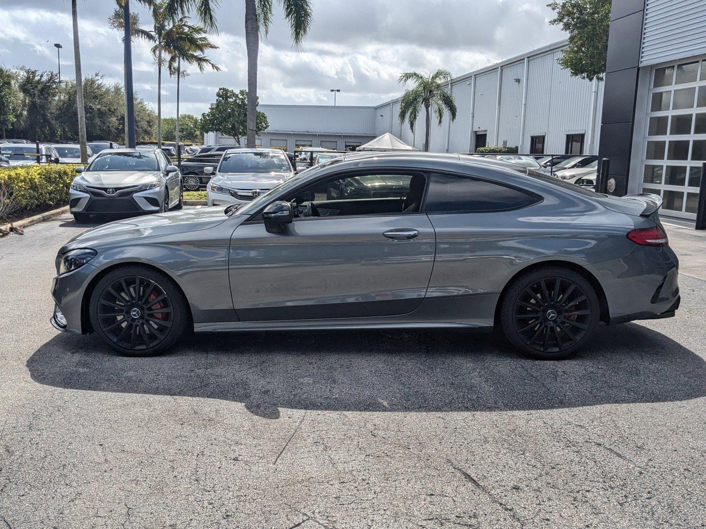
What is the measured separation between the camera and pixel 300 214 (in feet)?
15.9

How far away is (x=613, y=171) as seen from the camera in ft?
55.6

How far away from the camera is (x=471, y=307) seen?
15.4ft

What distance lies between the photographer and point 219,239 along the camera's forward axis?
185 inches

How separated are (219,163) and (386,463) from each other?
11.2 meters

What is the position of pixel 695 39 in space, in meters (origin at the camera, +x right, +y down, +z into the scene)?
(7.33, -4.82, 13.81)

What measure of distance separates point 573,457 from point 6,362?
389cm

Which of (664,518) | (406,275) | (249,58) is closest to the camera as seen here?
(664,518)

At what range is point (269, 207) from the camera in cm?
470

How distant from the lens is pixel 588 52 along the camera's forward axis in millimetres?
22453

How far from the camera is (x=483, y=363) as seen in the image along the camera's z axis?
473 cm

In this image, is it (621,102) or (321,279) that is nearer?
(321,279)

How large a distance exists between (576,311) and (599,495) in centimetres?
195

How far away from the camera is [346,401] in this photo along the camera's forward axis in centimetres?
401

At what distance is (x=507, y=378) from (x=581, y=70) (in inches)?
845

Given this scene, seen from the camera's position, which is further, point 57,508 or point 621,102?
point 621,102

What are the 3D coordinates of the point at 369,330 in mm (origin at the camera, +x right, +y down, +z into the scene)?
(121, 495, 4844)

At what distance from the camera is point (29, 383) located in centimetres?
426

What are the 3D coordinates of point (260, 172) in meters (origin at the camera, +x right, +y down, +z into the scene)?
(-1.87, -1.87, 13.11)

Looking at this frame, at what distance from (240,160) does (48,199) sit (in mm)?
4866

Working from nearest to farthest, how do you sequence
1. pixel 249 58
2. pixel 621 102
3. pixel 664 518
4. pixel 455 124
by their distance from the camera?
pixel 664 518, pixel 621 102, pixel 249 58, pixel 455 124

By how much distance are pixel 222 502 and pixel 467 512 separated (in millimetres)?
1077
